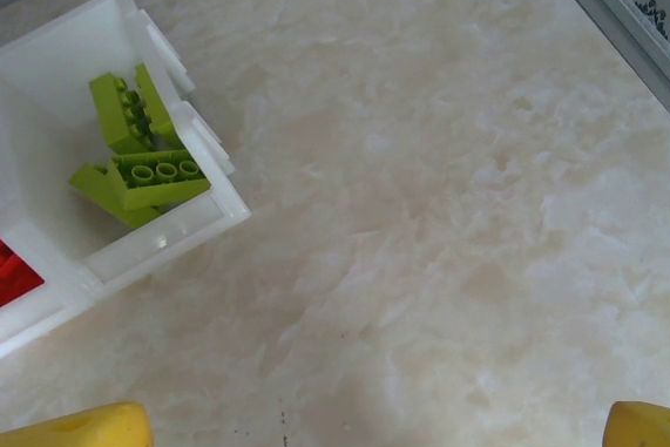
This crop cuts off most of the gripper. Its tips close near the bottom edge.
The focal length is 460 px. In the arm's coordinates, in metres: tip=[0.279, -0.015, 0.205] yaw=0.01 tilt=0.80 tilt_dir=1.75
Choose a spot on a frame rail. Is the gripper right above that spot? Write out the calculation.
Frame rail: at (669, 59)
Going straight down, the gripper lands at: (434, 416)
Gap right in the image ≈ 0.203 m
Gap up in the image ≈ 0.275 m
Image right, in the arm's axes = (cos(yaw), sin(yaw)) = (cos(0.01), sin(0.01)) = (1.000, 0.010)
Image up, in the arm's axes = (-sin(yaw), cos(yaw)) = (-0.010, 1.000)
Move = gap right × image right + gap up × image up = 0.203 × (1.000, 0.010) + 0.275 × (-0.010, 1.000) = (0.200, 0.277) m
New position = tip + move = (0.279, -0.015) + (0.200, 0.277) = (0.479, 0.262) m
Distance to move = √(0.200² + 0.277²) = 0.342 m
Lined up (within 0.02 m)? 0.342 ≥ 0.02, so no
